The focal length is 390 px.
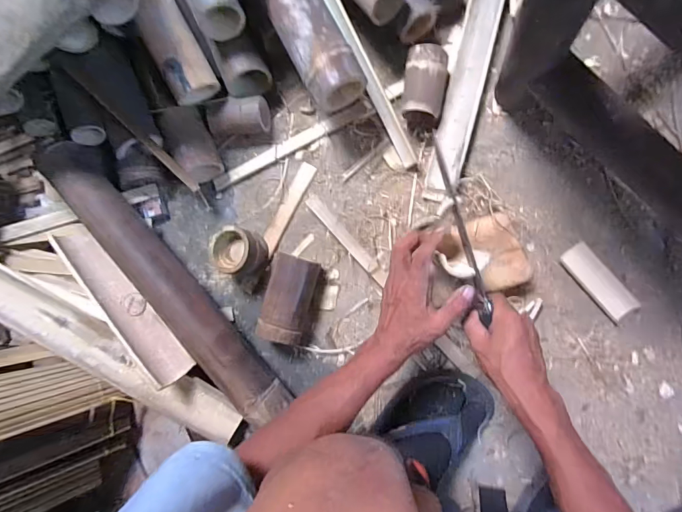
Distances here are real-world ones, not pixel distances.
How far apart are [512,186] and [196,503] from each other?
1.860ft

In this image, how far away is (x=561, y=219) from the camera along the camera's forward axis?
0.58 m

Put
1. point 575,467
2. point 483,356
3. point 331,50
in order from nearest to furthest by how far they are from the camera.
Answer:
point 575,467
point 483,356
point 331,50

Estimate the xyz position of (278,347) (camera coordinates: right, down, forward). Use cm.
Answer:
(-10.1, 15.1, 65.3)

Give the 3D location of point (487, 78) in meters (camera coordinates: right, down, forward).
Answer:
(0.238, -0.286, 0.604)

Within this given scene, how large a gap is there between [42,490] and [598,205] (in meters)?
0.89

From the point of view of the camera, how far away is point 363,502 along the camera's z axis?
0.17 m

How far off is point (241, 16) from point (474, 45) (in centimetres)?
36.1

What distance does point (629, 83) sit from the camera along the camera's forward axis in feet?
1.84

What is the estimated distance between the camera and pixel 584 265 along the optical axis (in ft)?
1.87

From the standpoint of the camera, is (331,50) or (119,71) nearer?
(331,50)

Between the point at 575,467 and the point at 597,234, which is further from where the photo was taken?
the point at 597,234

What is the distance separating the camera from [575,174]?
576 mm

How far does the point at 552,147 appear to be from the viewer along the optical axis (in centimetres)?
58.7

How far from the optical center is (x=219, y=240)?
64.2cm

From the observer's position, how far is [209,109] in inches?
26.16

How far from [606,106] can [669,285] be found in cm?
29.3

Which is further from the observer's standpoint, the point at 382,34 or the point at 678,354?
the point at 382,34

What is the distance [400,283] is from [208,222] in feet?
1.31

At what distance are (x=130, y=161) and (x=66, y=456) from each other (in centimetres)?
44.6

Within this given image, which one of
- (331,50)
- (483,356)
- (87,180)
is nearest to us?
(483,356)

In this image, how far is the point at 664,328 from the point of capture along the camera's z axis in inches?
21.28

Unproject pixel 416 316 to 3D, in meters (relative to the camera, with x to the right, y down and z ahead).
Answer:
(0.092, 0.073, 0.457)
